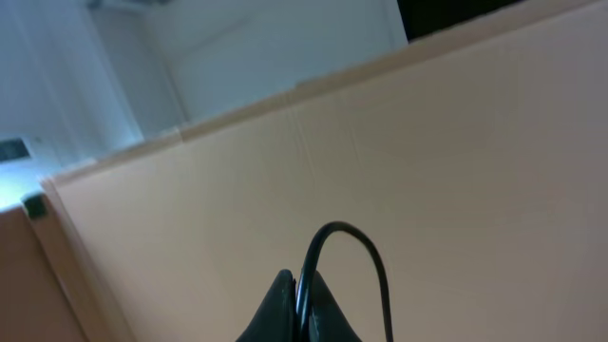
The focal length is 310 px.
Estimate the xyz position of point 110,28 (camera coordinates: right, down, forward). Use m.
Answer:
(-0.863, -0.646, 1.385)

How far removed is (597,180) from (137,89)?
1557mm

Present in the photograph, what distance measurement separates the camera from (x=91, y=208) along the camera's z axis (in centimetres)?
72.6

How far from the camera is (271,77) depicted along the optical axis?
1.162m

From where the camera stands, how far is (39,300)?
2.424 ft

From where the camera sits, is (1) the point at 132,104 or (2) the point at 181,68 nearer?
(2) the point at 181,68

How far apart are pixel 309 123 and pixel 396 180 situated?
0.518 ft

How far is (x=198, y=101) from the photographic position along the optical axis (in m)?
1.323

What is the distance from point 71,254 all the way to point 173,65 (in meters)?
0.855

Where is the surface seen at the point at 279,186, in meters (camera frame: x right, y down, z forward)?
(-0.036, 0.028, 0.531)

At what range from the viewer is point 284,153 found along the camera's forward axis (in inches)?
20.18

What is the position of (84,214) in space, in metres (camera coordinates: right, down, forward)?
(-0.526, 0.107, 0.741)

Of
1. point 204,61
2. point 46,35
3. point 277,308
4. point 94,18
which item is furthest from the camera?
point 46,35

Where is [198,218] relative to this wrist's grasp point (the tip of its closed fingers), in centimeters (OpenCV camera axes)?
(-20.5, 6.1, 52.1)

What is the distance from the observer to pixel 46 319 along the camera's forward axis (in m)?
0.742

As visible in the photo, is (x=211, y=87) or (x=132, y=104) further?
(x=132, y=104)

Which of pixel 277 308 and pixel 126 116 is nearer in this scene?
pixel 277 308

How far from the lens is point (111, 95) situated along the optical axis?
1.411 meters

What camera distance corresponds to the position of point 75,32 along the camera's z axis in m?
1.397

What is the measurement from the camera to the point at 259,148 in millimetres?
529

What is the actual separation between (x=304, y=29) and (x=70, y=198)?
85.9cm

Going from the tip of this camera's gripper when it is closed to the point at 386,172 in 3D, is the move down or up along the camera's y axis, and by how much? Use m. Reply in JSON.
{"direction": "up", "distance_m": 0.032}

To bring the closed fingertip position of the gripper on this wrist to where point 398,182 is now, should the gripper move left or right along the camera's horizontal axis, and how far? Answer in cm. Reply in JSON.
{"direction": "right", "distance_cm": 14.5}

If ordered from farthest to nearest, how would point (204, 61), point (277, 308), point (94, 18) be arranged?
point (94, 18) → point (204, 61) → point (277, 308)

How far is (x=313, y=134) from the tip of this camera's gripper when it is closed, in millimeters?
403

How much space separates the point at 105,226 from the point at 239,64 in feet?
2.483

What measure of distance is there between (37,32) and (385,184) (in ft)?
6.106
